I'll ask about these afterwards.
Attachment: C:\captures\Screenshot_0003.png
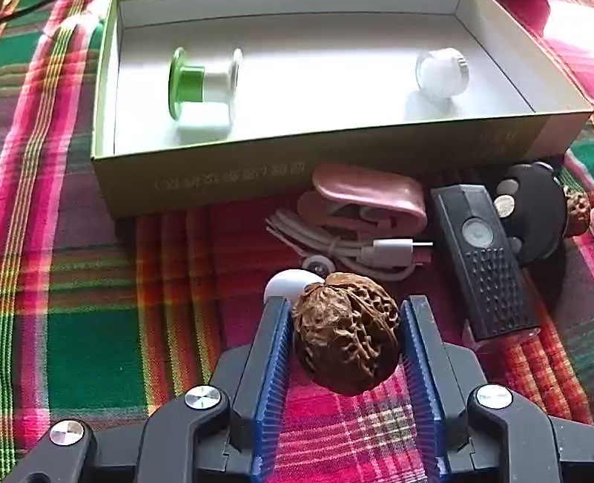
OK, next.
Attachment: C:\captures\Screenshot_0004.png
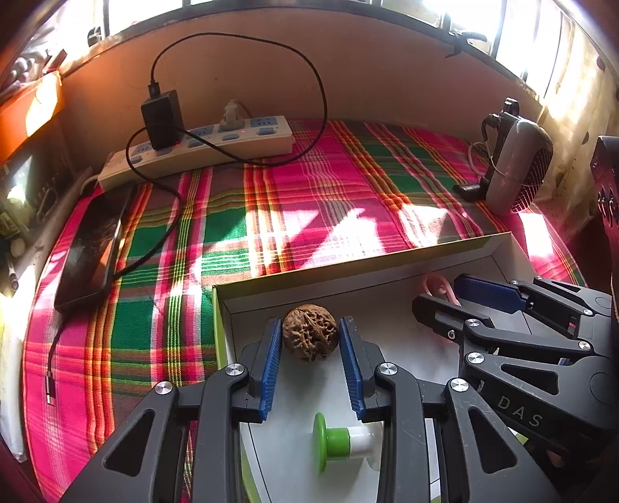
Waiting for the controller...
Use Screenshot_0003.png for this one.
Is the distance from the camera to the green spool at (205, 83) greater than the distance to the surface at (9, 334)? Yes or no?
Yes
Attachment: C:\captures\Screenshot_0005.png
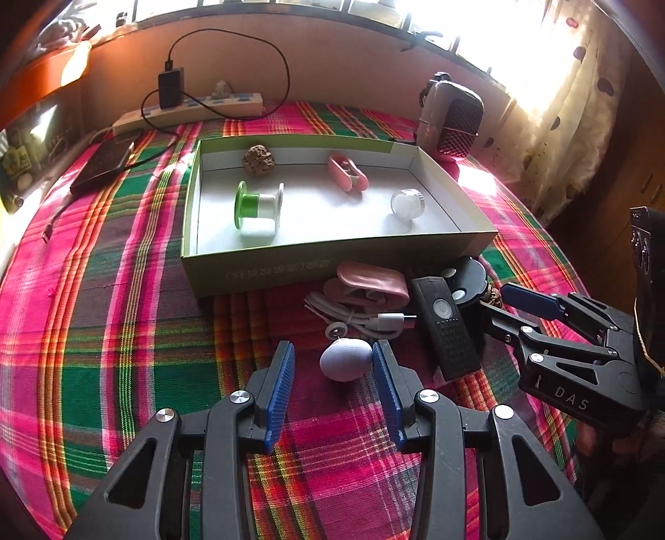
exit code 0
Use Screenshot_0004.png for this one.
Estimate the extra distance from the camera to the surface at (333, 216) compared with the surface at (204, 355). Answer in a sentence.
The gap is 75 mm.
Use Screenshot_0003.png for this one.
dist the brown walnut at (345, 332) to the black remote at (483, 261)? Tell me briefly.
Around 78 mm, point to point.
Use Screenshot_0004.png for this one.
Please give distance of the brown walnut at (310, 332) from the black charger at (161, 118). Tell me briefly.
roughly 272 mm
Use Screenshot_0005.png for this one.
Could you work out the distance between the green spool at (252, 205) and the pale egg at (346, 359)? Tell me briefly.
Close to 113 mm.
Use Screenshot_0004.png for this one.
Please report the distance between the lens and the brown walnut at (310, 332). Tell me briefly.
Approximately 110 mm.
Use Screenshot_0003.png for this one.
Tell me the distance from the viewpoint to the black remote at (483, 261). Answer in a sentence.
It's about 156 mm away.
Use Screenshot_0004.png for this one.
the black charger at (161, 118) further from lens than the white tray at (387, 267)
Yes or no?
Yes
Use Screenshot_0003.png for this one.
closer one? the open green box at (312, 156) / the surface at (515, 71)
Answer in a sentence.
The open green box at (312, 156) is the nearer one.
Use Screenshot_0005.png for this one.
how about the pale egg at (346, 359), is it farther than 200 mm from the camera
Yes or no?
No
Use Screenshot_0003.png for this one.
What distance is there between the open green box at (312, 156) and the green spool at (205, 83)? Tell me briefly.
Estimated: 62 mm.
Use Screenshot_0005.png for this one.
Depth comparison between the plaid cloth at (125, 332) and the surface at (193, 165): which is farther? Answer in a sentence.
The surface at (193, 165) is further.
